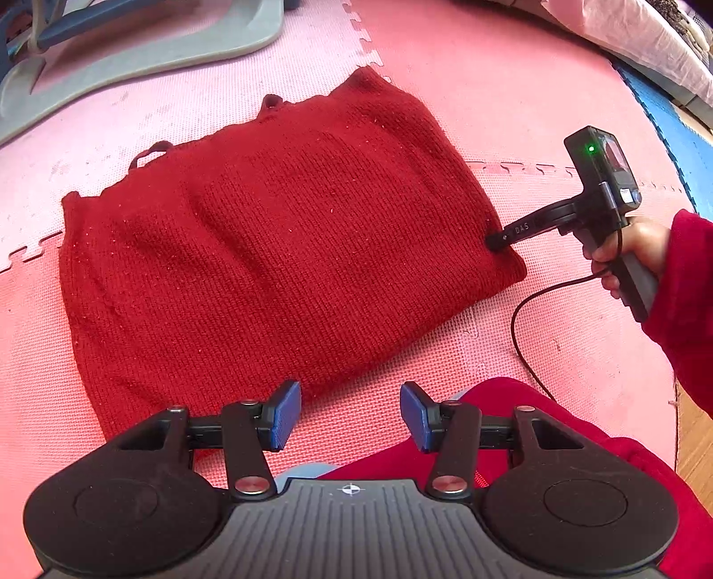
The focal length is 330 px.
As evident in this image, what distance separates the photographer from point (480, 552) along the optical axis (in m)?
0.041

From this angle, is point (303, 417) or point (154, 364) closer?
point (154, 364)

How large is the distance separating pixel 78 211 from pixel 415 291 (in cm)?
39.9

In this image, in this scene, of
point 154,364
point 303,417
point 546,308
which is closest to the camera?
point 154,364

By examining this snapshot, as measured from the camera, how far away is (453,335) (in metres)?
0.379

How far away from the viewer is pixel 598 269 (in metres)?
0.254

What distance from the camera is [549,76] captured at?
0.551m

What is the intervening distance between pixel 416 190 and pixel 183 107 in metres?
0.342

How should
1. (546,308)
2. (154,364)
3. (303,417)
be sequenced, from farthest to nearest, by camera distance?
(546,308)
(303,417)
(154,364)

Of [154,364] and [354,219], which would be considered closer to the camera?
[154,364]

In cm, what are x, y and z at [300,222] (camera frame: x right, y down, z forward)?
(-5.5, -7.8, 32.7)

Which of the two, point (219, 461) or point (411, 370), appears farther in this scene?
point (411, 370)

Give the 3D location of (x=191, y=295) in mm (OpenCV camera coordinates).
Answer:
(-155, -5, 292)

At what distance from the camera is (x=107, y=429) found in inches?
9.50

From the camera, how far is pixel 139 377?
0.866 feet

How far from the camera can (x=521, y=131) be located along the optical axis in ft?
1.559

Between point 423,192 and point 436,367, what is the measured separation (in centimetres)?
19.6

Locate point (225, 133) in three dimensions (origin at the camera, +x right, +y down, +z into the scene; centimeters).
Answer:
(-15.4, -19.8, 34.2)

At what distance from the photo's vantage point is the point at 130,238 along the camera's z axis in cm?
28.9

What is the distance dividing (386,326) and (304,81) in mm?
367

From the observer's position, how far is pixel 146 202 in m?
0.301

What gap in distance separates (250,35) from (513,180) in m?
0.474

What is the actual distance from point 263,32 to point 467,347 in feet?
1.837
